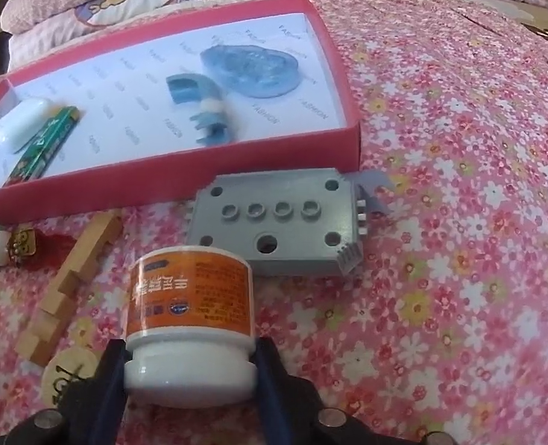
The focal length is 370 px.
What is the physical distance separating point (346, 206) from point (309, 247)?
0.069 ft

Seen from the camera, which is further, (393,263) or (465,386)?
(393,263)

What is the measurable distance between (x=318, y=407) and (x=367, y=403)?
36 millimetres

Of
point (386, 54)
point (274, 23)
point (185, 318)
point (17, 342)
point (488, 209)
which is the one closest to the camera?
point (185, 318)

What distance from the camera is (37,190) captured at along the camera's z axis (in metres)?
0.152

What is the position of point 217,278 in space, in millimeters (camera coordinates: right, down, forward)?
(-16, 16, 106)

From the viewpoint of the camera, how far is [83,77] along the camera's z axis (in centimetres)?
27.7

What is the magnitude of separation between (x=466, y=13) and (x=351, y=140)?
0.405m

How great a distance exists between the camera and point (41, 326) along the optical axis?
0.129 m

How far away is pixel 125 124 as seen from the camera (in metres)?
0.216

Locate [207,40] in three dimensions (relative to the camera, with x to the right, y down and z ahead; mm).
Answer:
(-46, -145, 266)

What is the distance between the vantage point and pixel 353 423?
75 millimetres

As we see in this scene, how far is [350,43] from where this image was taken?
9.79 inches

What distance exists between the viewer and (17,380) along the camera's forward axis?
0.387ft

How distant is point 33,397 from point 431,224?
178 millimetres

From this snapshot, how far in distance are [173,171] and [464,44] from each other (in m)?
0.301

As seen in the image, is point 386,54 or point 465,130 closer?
point 465,130

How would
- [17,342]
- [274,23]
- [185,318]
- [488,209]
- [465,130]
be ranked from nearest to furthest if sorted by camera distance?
[185,318] → [17,342] → [488,209] → [465,130] → [274,23]

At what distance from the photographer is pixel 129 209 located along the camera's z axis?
0.170m

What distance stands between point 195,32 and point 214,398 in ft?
0.865

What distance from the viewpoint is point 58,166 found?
0.200 meters

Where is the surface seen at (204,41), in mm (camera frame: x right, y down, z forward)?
(-48, -145, 267)
